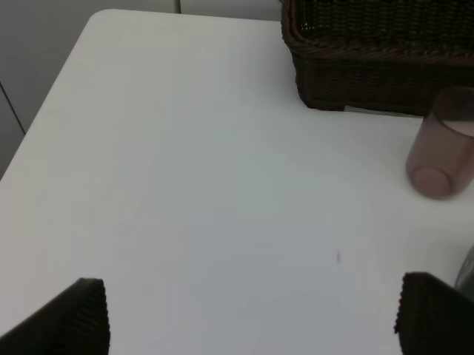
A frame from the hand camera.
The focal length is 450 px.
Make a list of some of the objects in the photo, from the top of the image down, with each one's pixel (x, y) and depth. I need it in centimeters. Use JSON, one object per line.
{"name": "dark brown wicker basket", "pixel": [391, 55], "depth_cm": 44.4}
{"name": "brown translucent cup", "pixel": [440, 162], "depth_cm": 41.8}

